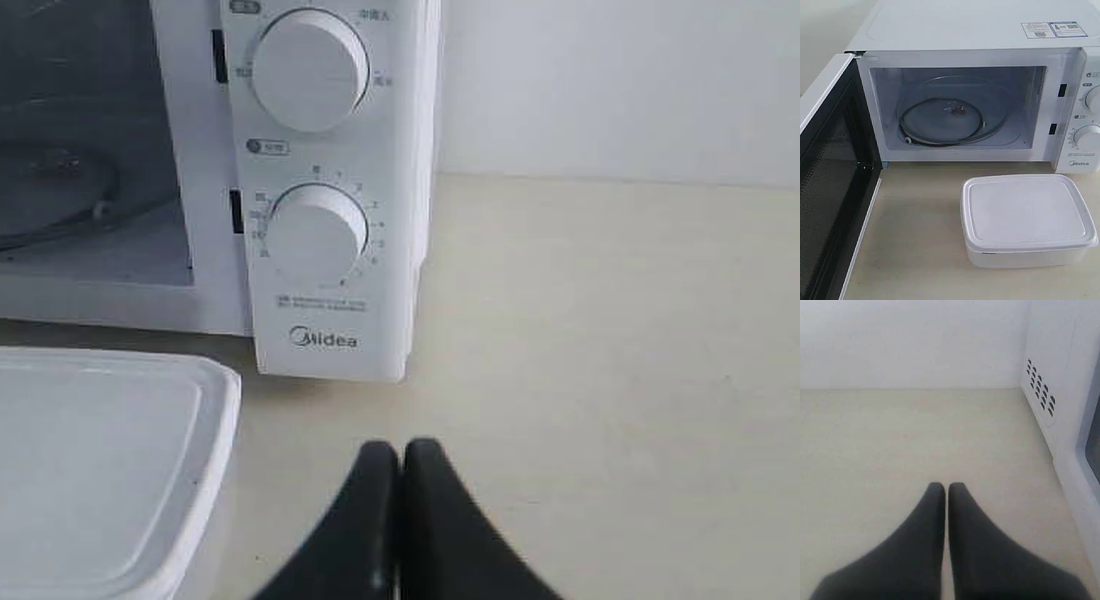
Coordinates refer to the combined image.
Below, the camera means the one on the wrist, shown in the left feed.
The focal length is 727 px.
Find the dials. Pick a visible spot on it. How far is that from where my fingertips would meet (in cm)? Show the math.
Where the fingertips would meet: at (404, 490), depth ~ 12.0 cm
Dials: at (314, 231), depth ~ 32.5 cm
Forward = object depth - fingertip depth = 32.5 - 12.0 = 20.5 cm
Right of the fingertips ~ -4.1 cm
Down from the fingertips ~ -6.1 cm
Total distance = sqrt(forward**2 + right**2 + down**2) = sqrt(20.5**2 + (-4.1)**2 + (-6.1)**2) = 21.8 cm
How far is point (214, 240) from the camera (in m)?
0.380
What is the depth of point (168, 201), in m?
0.479
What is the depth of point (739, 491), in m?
0.357
